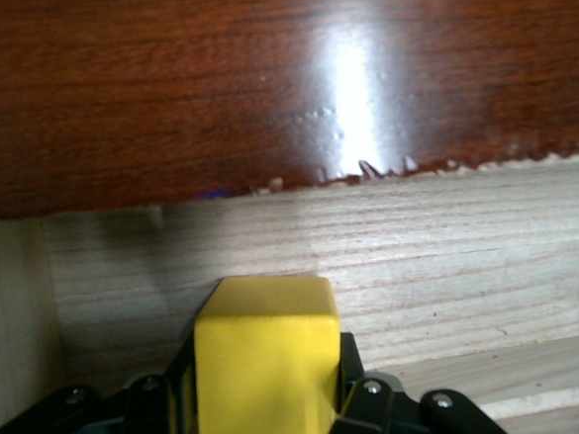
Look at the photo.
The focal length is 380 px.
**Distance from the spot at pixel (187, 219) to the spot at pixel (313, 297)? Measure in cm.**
6.9

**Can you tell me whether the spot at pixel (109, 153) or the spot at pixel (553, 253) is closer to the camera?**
spot at pixel (109, 153)

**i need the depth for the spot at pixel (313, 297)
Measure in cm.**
14.8

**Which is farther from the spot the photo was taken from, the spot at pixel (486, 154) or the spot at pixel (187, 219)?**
spot at pixel (187, 219)

